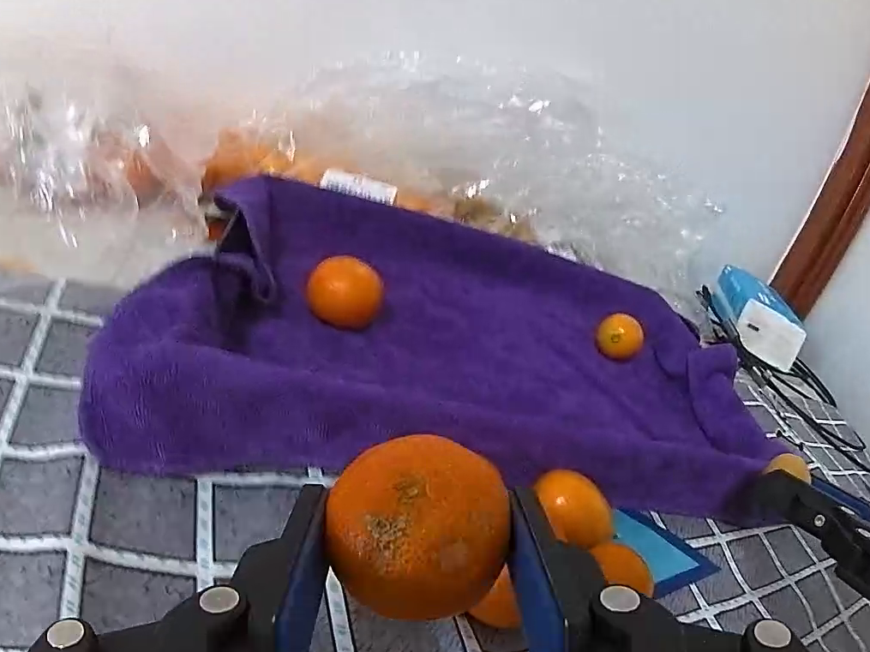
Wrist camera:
To fit around the orange at x=418, y=514, the fingers should spread 0.04 m.
In the real scene, the purple towel at x=213, y=367 and the orange at x=418, y=514 are separated by 0.10 m, point to point.
Weighing the orange at x=418, y=514 against the purple towel at x=213, y=367 for camera distance, the nearer is the orange.
